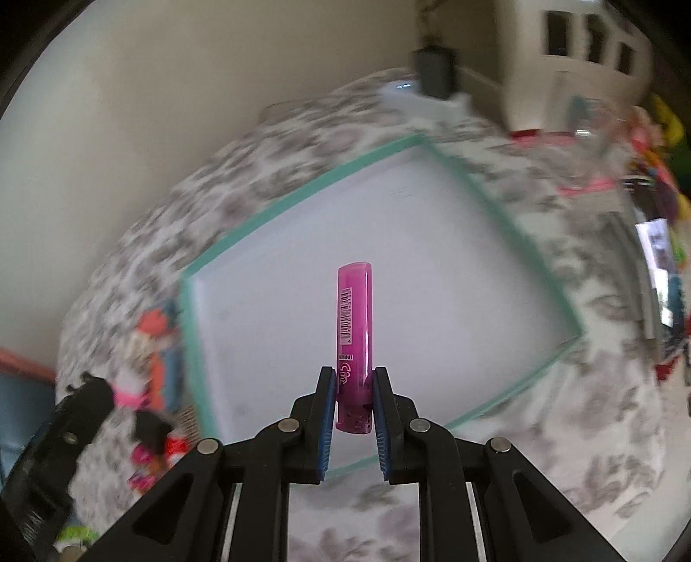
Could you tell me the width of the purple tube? 1.6 centimetres
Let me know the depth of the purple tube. 11.9 centimetres
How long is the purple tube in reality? 8.1 centimetres
